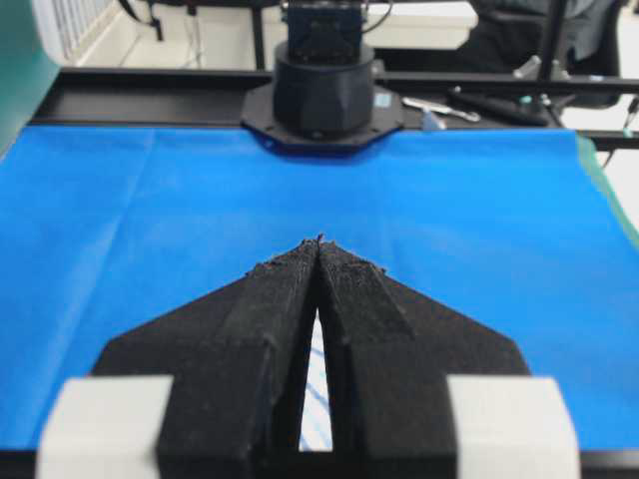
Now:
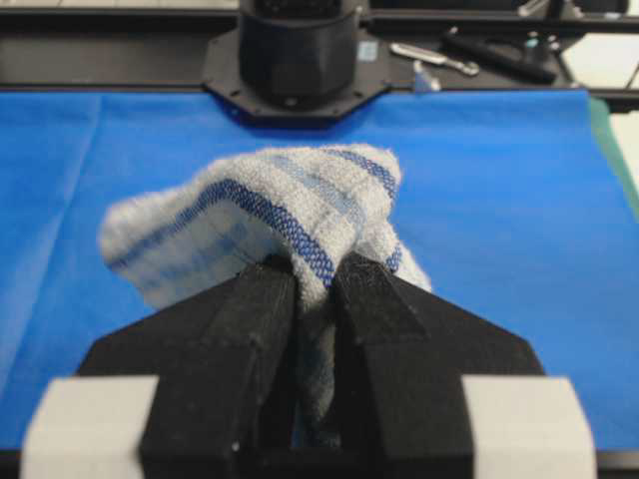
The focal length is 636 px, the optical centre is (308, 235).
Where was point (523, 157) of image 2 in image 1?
[518, 180]
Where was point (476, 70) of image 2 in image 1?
[478, 118]
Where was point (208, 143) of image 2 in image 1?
[245, 166]
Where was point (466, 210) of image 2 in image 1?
[469, 218]
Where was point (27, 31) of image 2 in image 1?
[90, 85]
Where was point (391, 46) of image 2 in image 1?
[403, 99]
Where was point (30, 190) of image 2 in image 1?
[94, 198]
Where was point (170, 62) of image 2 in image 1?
[212, 109]
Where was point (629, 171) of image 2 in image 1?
[612, 192]
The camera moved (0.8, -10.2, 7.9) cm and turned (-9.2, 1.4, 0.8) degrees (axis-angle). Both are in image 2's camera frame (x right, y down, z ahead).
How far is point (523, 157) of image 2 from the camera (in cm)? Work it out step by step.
In image 1: (518, 180)
Lens distortion: small
Without the rotation = (518, 180) rotated by (9.2, -1.4, -0.8) degrees = (505, 73)
Disparity in y = 73 - 157 = -84 px
Pixels from centre = 73 - 235 = -162 px
Depth = (focal length × move down - pixels from centre × move ahead) / disparity = (636 × (-10.2) - (-162) × 7.9) / (-84) = (-6487.2 - (-1279.8)) / (-84) = -5207.4 / (-84) = 62.0 cm
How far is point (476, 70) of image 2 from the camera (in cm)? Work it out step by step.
In image 1: (478, 118)
Lens distortion: small
Without the rotation = (478, 118) rotated by (9.2, -1.4, -0.8) degrees = (466, 7)
Disparity in y = 7 - 70 = -63 px
Pixels from centre = 7 - 235 = -228 px
Depth = (focal length × move down - pixels from centre × move ahead) / disparity = (636 × (-10.2) - (-228) × 7.9) / (-63) = (-6487.2 - (-1801.2)) / (-63) = -4686 / (-63) = 74.4 cm
